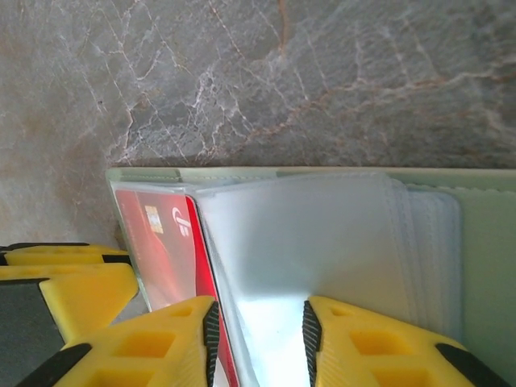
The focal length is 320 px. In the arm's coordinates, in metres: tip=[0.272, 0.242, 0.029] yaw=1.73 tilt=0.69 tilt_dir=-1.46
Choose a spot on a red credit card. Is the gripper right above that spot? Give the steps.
Red credit card: at (162, 223)
Spot straight below the gripper: (277, 295)
Gap right in the picture: about -0.056 m
Gap up in the picture: about 0.006 m
Picture right, in the arm's axes = (cos(yaw), sin(yaw)) = (cos(1.73), sin(1.73)) = (-0.159, 0.987)
Picture up, in the arm's axes = (-sin(yaw), cos(yaw)) = (-0.987, -0.159)
Move = gap right * picture right + gap up * picture up = -0.056 * (-0.159, 0.987) + 0.006 * (-0.987, -0.159) = (0.003, -0.056) m
Goal = tip + move = (0.272, 0.242) + (0.003, -0.056) = (0.275, 0.186) m
Distance to move = sqrt(0.003^2 + (-0.056)^2) = 0.056 m
Lined up (within 0.02 m)? 0.056 >= 0.02, so no
